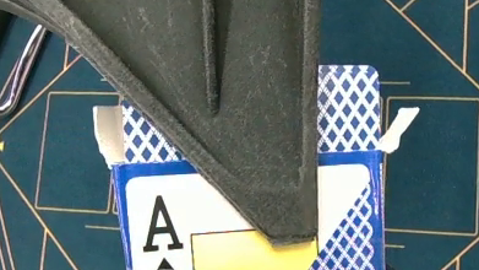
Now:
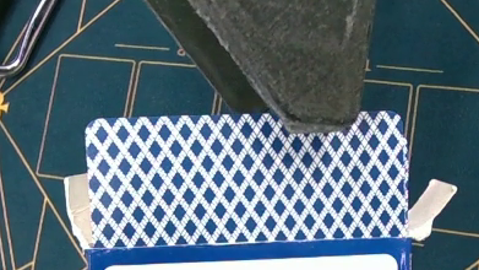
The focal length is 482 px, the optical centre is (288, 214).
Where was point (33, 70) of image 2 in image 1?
[24, 109]
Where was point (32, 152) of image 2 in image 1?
[29, 187]
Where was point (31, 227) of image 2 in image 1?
[34, 258]
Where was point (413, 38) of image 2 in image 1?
[380, 54]
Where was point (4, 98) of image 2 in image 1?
out of view
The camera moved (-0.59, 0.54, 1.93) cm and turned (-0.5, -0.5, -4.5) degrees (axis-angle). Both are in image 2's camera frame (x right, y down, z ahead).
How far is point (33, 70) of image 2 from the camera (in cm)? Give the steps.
In image 1: (24, 109)
Lens distortion: small
Corrected for the turn = (24, 109) rotated by (0.5, 0.5, 4.5) degrees = (38, 85)
Shift in y = 85 - 70 = 15 px
Pixels from centre = 85 - 214 = -129 px
Depth = (focal length × move down - pixels from centre × move ahead) / shift = (482 × 0.54 - (-129) × 1.93) / 15 = (260.28 - (-248.97)) / 15 = 509.25 / 15 = 34.0 cm
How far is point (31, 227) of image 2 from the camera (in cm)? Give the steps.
In image 1: (34, 258)
Lens distortion: small
Corrected for the turn = (34, 258) rotated by (0.5, 0.5, 4.5) degrees = (37, 234)
Shift in y = 234 - 227 = 7 px, too small to triangulate
Depth ≈ 33.2 cm
